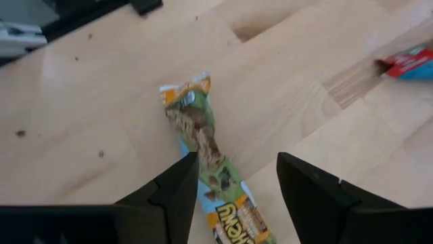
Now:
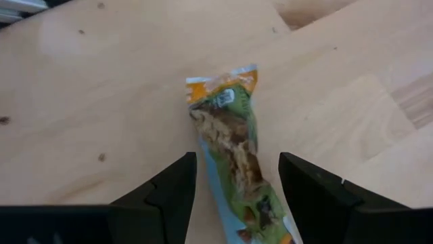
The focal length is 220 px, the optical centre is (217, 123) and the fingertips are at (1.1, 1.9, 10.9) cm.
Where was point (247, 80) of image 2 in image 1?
[204, 84]
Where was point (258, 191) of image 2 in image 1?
[218, 163]
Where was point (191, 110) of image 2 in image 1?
[166, 110]
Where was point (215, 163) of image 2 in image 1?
[185, 145]
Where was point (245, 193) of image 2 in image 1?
[208, 166]
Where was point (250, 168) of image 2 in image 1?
[209, 146]
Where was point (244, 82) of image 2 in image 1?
[202, 86]
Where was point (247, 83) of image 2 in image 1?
[204, 86]
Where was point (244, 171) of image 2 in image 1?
[205, 149]
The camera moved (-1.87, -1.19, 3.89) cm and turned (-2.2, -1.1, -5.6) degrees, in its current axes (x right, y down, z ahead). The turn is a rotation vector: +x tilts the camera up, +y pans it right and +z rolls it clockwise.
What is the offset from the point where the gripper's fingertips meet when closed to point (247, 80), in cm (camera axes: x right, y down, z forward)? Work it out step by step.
Same point in image 1: (204, 84)
Lens distortion: small
Without the rotation = (204, 84) rotated by (2.2, 1.1, 5.6) degrees = (212, 74)
Disparity in x = 212 − 247 = -35 px
Pixels from centre = 212 − 217 = -5 px
Depth = (focal length × move right − pixels from centre × move ahead) / disparity = (220 × (-1.87) − (-5) × 3.89) / (-35) = (-411.4 − (-19.45)) / (-35) = -391.95 / (-35) = 11.2 cm
Right of the camera = (x − centre x) × depth / focal length = (247 − 217) × 11.2 / 220 = 1.5 cm
Down from the camera = (y − centre y) × depth / focal length = (80 − 123) × 11.2 / 220 = -2.2 cm
From the fingertips = (right, down, depth) − fingertips = (1.5, -2.2, 11.2) − (1.1, 1.9, 10.9) = (0.4, -4.1, 0.3) cm
Between the fingers? no
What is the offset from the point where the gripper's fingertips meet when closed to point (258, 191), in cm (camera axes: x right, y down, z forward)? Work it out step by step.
Same point in image 1: (218, 163)
Lens distortion: small
Without the rotation = (218, 163) rotated by (2.2, 1.1, 5.6) degrees = (219, 154)
Disparity in x = 219 − 258 = -39 px
Pixels from centre = 219 − 217 = 2 px
Depth = (focal length × move right − pixels from centre × move ahead) / disparity = (220 × (-1.87) − 2 × 3.89) / (-39) = (-411.4 − 7.78) / (-39) = -419.18 / (-39) = 10.7 cm
Right of the camera = (x − centre x) × depth / focal length = (258 − 217) × 10.7 / 220 = 2.0 cm
Down from the camera = (y − centre y) × depth / focal length = (191 − 123) × 10.7 / 220 = 3.3 cm
From the fingertips = (right, down, depth) − fingertips = (2.0, 3.3, 10.7) − (1.1, 1.9, 10.9) = (0.9, 1.4, -0.2) cm
Between the fingers? maybe
